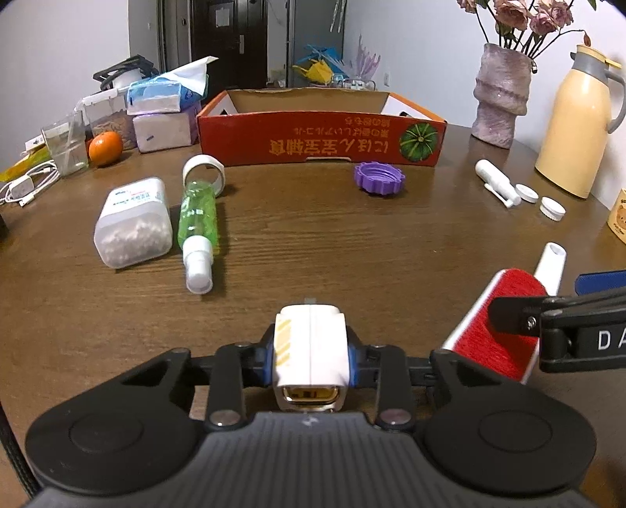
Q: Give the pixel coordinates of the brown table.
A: x=352, y=254
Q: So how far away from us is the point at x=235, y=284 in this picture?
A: 209 mm
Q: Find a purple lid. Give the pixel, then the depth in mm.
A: x=378, y=178, 311 mm
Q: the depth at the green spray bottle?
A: 215 mm
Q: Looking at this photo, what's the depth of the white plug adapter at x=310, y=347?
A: 114 mm
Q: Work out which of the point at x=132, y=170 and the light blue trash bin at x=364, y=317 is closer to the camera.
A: not in view
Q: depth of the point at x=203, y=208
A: 232 mm
